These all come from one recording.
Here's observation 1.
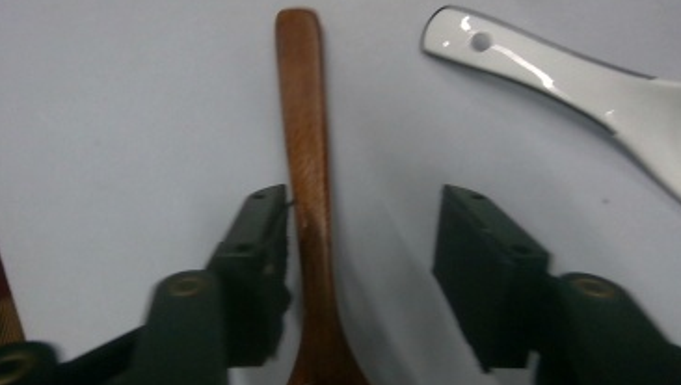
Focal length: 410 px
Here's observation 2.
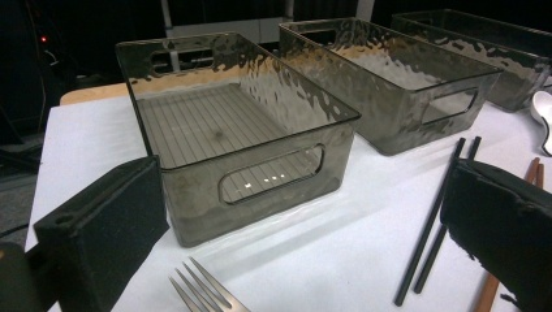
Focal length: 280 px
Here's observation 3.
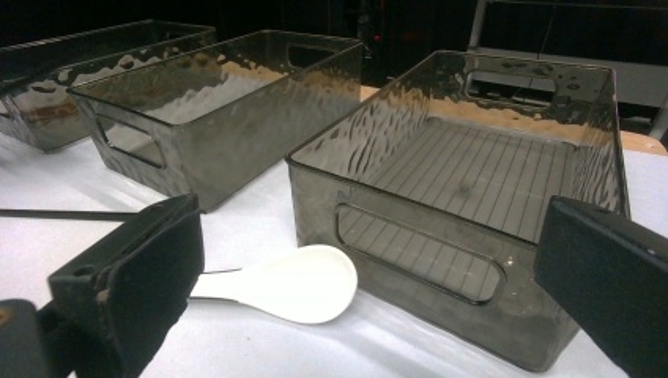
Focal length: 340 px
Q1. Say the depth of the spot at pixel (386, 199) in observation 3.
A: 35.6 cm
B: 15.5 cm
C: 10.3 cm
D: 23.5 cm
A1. B: 15.5 cm

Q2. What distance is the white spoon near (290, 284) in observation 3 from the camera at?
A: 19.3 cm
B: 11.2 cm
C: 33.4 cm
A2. A: 19.3 cm

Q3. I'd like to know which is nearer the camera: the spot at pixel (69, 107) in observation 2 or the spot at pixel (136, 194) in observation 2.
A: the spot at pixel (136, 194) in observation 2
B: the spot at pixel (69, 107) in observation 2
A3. A: the spot at pixel (136, 194) in observation 2

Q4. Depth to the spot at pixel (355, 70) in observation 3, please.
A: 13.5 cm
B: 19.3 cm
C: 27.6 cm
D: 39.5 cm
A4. D: 39.5 cm

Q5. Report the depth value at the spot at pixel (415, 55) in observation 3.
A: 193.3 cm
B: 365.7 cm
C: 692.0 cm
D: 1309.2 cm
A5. A: 193.3 cm

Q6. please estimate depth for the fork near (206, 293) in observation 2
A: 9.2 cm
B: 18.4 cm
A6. B: 18.4 cm

